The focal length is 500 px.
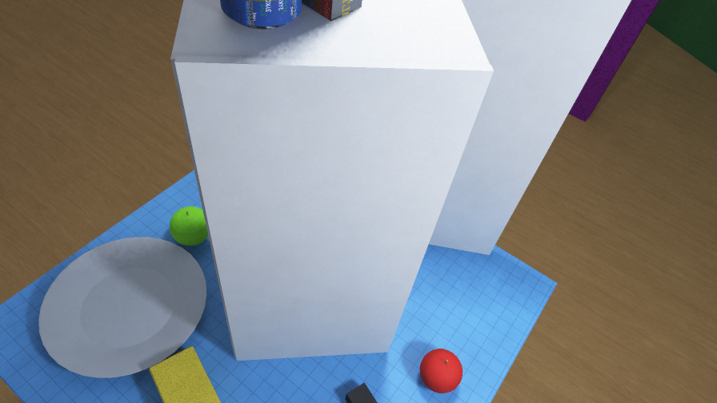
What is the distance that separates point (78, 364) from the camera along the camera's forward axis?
0.733 meters

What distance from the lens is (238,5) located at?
377 mm

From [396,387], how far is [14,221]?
5.422ft

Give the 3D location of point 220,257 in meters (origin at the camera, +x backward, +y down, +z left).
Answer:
(-0.553, 0.061, 0.153)

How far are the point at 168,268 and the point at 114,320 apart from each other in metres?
0.115

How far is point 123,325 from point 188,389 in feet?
0.561

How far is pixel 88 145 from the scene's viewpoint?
80.90 inches

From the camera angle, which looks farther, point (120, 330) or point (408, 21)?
point (120, 330)

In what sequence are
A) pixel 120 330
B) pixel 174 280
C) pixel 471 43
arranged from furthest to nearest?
pixel 174 280
pixel 120 330
pixel 471 43

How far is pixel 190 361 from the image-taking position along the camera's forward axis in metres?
0.733

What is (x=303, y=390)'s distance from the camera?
76.0cm

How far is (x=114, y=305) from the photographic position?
810 mm

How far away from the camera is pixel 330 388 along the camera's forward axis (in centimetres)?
76.7

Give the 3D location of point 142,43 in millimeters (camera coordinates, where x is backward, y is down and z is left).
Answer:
(-2524, -797, 1088)

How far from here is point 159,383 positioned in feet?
2.324

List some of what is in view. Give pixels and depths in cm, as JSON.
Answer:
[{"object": "plate", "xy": [122, 307], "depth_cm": 81.0}]

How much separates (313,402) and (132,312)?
326mm
